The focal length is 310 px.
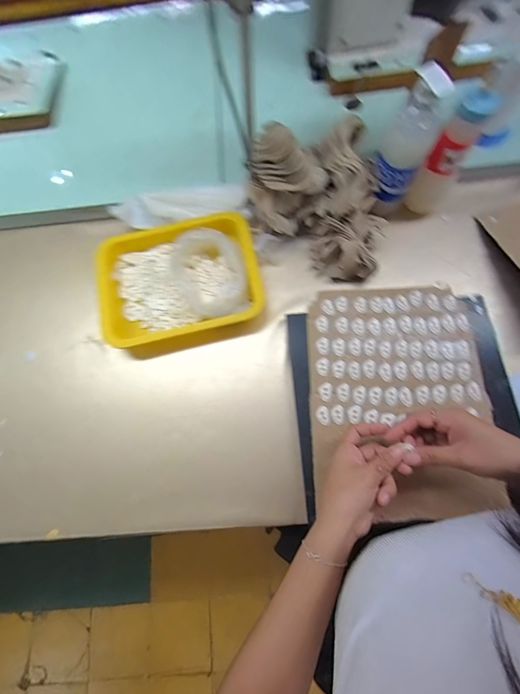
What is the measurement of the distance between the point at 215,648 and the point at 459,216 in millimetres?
1368

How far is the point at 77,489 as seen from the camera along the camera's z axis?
45.7 centimetres

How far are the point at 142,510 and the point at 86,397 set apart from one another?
19.5cm

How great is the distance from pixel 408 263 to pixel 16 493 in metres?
0.705

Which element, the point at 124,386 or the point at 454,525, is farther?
the point at 124,386

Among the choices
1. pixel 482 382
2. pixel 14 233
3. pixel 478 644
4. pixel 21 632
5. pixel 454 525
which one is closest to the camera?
pixel 478 644

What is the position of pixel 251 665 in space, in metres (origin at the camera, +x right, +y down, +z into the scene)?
(-0.008, 0.302, 0.292)

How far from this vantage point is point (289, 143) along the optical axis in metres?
0.420

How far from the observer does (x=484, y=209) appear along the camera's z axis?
53.6 cm

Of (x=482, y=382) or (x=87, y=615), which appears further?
(x=87, y=615)

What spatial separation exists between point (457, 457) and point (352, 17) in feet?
2.337

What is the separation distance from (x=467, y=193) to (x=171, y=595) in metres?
1.375

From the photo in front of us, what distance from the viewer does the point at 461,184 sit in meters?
0.531

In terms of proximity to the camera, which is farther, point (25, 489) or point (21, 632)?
point (21, 632)

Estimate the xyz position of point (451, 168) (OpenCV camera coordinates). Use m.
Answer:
(0.276, -0.258, 0.444)

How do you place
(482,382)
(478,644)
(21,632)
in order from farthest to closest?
(21,632)
(482,382)
(478,644)

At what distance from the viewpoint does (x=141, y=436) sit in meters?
0.473

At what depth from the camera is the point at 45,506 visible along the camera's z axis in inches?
17.70

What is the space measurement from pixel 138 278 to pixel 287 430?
1.161 feet

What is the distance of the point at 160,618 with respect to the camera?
1011 millimetres

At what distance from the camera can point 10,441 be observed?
481mm

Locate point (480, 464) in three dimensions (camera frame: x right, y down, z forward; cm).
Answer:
(21.9, 11.6, 30.6)

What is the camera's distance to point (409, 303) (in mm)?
468
